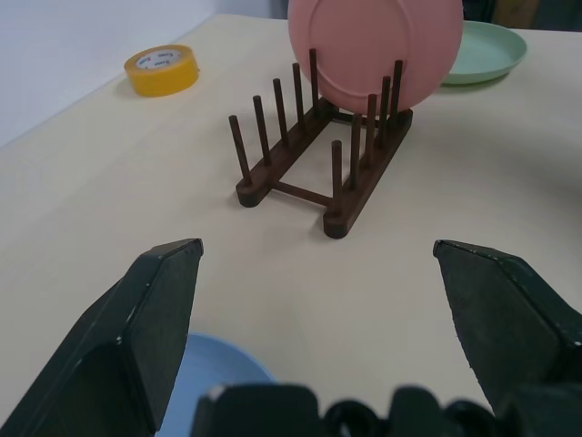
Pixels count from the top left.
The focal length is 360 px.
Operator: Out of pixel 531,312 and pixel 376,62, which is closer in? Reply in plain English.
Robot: Looks like pixel 531,312.
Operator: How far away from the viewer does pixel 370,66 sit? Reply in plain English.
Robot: Roughly 34.0 centimetres.
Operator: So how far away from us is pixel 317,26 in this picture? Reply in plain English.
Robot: About 33.7 centimetres.
